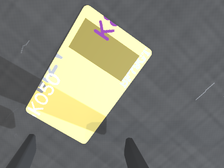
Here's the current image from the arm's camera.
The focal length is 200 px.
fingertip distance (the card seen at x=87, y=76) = 5 cm
